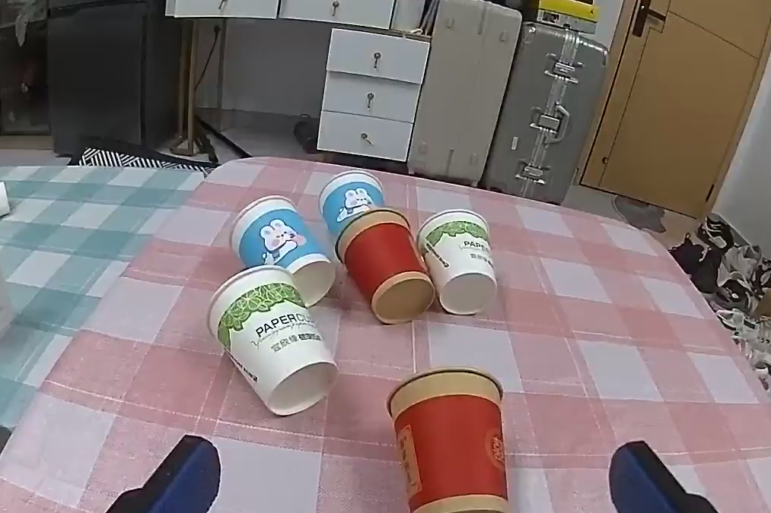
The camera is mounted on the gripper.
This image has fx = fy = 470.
To slide the green-and-white cup at [453, 241] away from the blue-and-white cup at [271, 234], which way should I push it, left or right, from the camera's view? right
To widen the gap between the blue-and-white cup at [271, 234] and the green-and-white cup at [453, 241], which way in the picture should the blue-and-white cup at [271, 234] be slid, left or right? left
